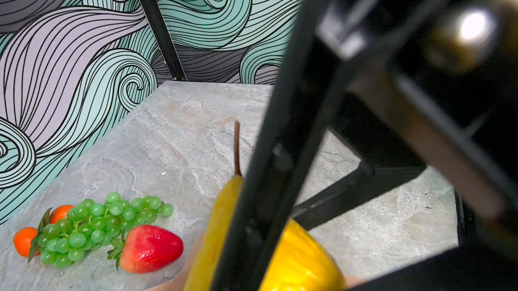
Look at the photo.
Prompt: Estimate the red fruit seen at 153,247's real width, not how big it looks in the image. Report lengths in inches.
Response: Around 2.6 in

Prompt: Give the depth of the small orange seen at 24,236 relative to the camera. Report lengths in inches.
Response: Around 14.1 in

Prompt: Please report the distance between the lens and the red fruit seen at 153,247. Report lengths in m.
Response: Around 0.302 m

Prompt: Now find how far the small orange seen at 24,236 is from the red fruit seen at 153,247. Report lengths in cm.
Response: Around 22.8 cm

